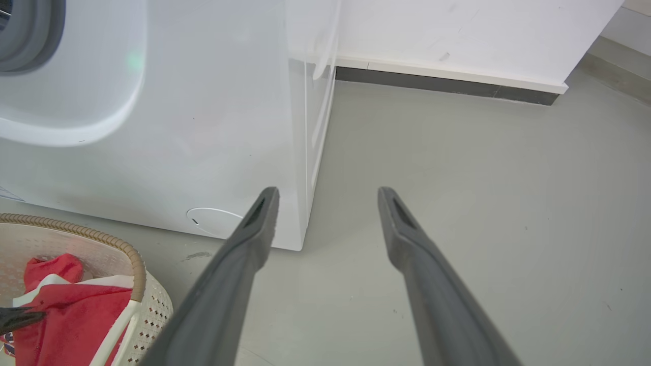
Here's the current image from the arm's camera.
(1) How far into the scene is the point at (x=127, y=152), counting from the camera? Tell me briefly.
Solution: Somewhere near 263 mm.
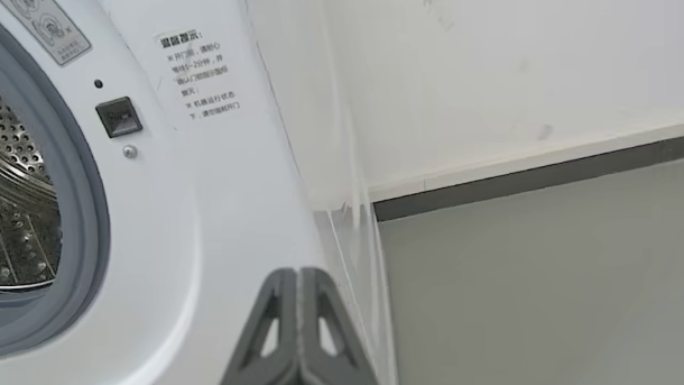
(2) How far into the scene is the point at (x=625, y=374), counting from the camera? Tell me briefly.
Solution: Somewhere near 647 mm.
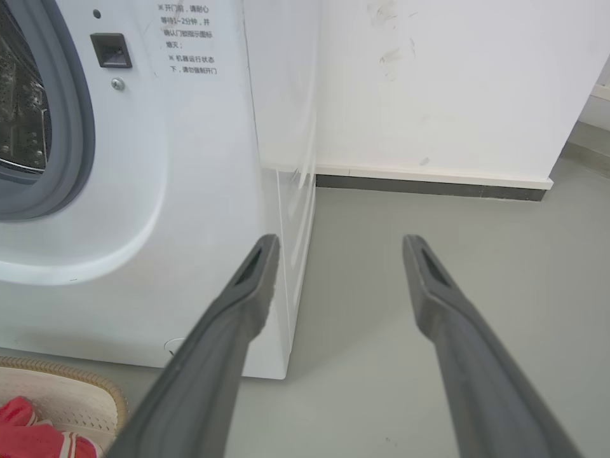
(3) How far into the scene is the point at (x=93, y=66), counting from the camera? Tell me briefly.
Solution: Somewhere near 235 mm.
